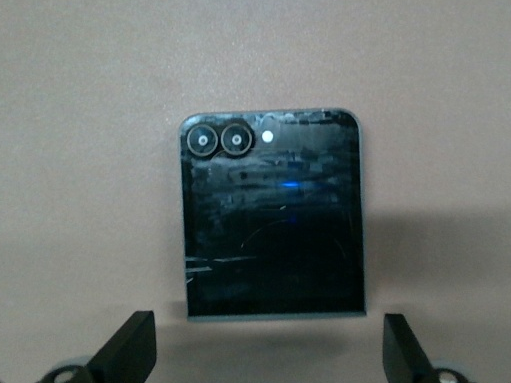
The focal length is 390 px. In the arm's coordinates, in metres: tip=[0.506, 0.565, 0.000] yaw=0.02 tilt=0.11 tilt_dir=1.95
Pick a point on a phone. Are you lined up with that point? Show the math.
Phone: at (272, 191)
Where the gripper would land: (273, 323)
Gap right in the image ≈ 0.001 m
Gap up in the image ≈ 0.056 m
Image right, in the arm's axes = (cos(yaw), sin(yaw)) = (cos(0.02), sin(0.02)) = (1.000, 0.020)
Image up, in the arm's axes = (-sin(yaw), cos(yaw)) = (-0.020, 1.000)
Move = gap right × image right + gap up × image up = 0.001 × (1.000, 0.020) + 0.056 × (-0.020, 1.000) = (0.000, 0.056) m
New position = tip + move = (0.506, 0.565) + (0.000, 0.056) = (0.506, 0.621) m
Length of the move = √(0.000² + 0.056²) = 0.056 m
Lined up (within 0.02 m)? 0.056 ≥ 0.02, so no
